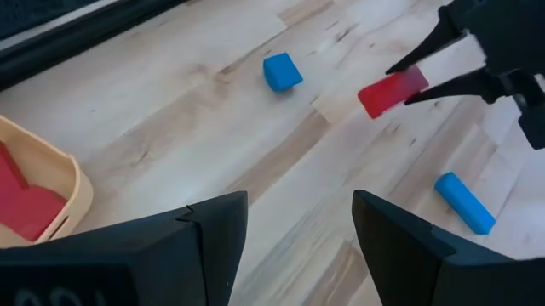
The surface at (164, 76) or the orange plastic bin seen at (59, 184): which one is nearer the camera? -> The orange plastic bin seen at (59, 184)
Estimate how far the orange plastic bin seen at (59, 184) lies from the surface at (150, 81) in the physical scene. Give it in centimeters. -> 12.5 centimetres
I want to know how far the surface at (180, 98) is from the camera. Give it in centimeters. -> 28.4 centimetres
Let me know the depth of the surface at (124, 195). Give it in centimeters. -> 24.3 centimetres
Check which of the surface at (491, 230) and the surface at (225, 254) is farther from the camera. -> The surface at (491, 230)
